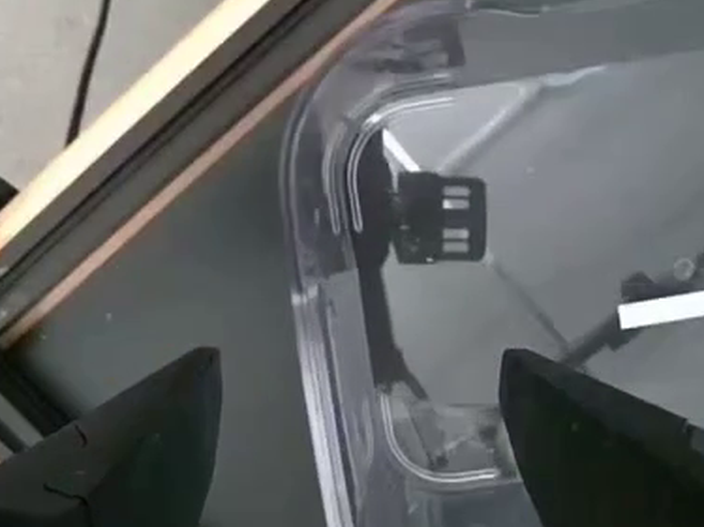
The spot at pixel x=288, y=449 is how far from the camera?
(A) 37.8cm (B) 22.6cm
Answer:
B
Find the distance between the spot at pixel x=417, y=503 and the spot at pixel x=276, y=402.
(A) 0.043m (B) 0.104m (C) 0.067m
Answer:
C
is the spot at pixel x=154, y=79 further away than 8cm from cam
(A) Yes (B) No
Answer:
A
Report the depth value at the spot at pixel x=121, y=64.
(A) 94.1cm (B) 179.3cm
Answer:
A
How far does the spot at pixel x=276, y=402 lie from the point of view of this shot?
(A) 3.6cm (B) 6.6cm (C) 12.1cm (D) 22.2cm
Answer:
D
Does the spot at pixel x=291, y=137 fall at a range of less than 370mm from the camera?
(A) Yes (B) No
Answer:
A
